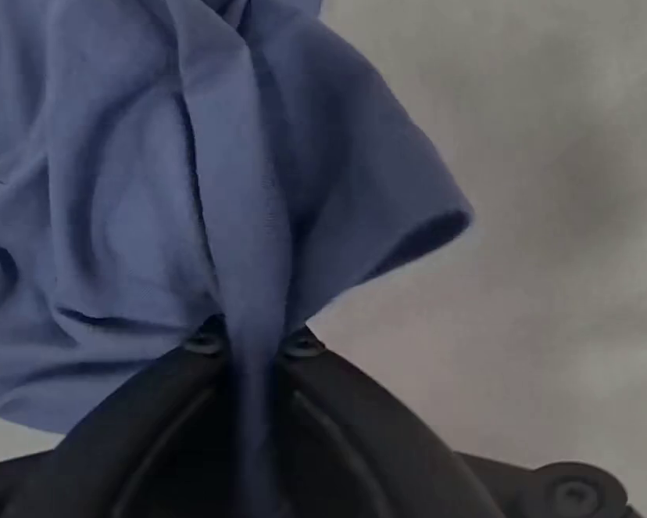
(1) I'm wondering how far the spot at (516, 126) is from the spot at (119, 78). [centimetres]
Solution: Approx. 15.3cm
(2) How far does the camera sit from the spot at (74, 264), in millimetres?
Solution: Approx. 148mm
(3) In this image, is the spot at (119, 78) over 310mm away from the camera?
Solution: Nope
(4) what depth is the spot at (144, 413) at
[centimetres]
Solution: Approx. 7.6cm
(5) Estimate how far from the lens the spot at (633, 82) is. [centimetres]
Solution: Approx. 14.7cm
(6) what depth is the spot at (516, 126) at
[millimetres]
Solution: Approx. 152mm
